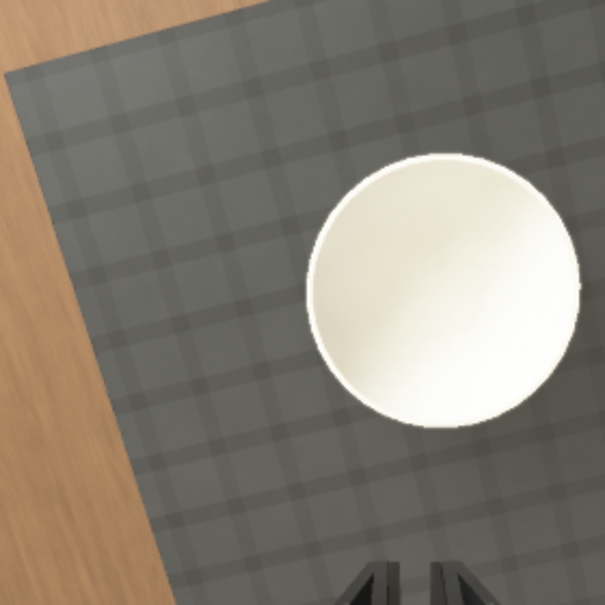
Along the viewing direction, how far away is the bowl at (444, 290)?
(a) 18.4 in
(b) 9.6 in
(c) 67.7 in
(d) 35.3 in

a

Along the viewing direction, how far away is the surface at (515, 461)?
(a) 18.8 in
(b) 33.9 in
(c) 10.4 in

a

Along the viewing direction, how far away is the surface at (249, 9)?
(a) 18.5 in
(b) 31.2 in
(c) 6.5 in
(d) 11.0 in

a

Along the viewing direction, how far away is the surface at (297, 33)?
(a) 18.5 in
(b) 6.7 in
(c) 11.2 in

a

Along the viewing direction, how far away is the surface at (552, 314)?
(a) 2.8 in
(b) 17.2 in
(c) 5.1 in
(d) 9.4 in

b

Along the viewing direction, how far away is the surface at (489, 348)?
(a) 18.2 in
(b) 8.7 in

a

